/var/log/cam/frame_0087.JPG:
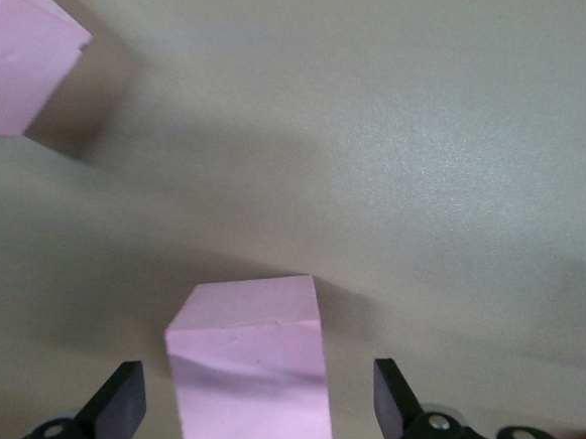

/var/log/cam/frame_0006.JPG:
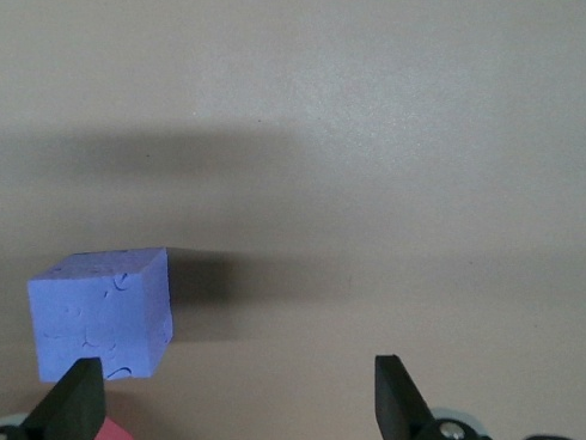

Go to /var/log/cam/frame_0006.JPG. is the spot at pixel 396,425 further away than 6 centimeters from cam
Yes
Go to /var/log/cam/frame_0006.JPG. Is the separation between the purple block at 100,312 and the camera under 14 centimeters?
No
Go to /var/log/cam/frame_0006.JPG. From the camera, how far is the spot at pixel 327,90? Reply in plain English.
Relative to the camera, the spot at pixel 327,90 sits at a depth of 29.0 centimeters.
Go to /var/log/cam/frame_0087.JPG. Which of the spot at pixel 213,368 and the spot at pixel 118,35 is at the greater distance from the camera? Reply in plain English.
As for the spot at pixel 213,368 and the spot at pixel 118,35, the farther away is the spot at pixel 118,35.
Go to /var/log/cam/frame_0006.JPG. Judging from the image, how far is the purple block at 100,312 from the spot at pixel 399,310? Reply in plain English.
The distance separating the purple block at 100,312 and the spot at pixel 399,310 is roughly 19.0 centimeters.
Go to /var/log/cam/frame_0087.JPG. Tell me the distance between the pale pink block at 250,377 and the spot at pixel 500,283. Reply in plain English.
The straight-line distance between the pale pink block at 250,377 and the spot at pixel 500,283 is 14.4 centimeters.
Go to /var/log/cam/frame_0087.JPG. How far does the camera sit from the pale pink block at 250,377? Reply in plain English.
From the lens, the pale pink block at 250,377 is about 15.6 centimeters away.
